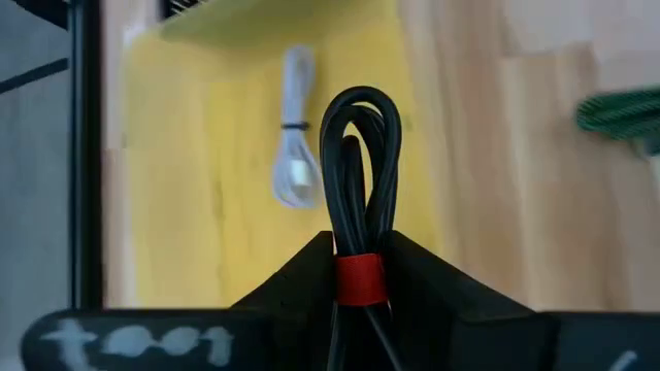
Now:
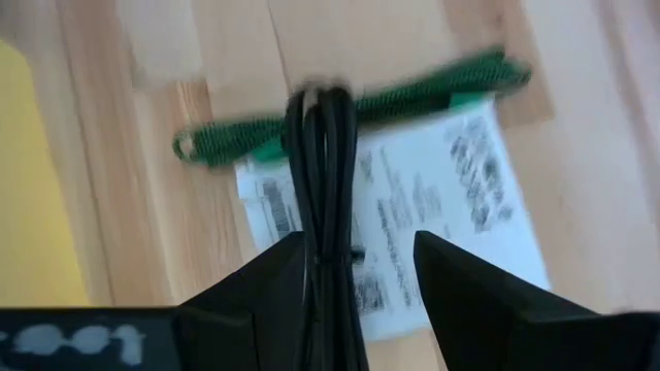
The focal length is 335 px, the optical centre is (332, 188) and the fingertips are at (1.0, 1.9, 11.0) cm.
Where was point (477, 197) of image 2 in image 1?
out of view
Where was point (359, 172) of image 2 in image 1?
out of view
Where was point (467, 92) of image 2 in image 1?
out of view
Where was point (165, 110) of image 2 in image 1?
[539, 78]
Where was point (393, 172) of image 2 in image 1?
out of view
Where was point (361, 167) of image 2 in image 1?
out of view
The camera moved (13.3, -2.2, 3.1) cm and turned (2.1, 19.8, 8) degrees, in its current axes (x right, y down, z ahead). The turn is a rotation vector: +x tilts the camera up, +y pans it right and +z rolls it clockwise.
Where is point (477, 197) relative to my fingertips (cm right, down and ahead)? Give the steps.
In image 1: out of view, so can't triangulate
Estimated depth ≈ 14.1 cm
Right of the camera = (x - centre x) × depth / focal length = (477 - 332) × 14.1 / 335 = 6.1 cm
Down from the camera = (y - centre y) × depth / focal length = (197 - 188) × 14.1 / 335 = 0.4 cm
From the fingertips = (right, down, depth) - fingertips = (6.1, 0.4, 14.1) - (1.0, 1.9, 11.0) = (5.1, -1.5, 3.1) cm
Would closing now pinch that exact spot? no
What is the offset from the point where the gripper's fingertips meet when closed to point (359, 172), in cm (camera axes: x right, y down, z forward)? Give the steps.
In image 1: out of view, so can't triangulate
Estimated depth ≈ 14.5 cm
Right of the camera = (x - centre x) × depth / focal length = (359 - 332) × 14.5 / 335 = 1.2 cm
Down from the camera = (y - centre y) × depth / focal length = (172 - 188) × 14.5 / 335 = -0.7 cm
From the fingertips = (right, down, depth) - fingertips = (1.2, -0.7, 14.5) - (1.0, 1.9, 11.0) = (0.2, -2.6, 3.5) cm
Would closing now pinch that exact spot? no
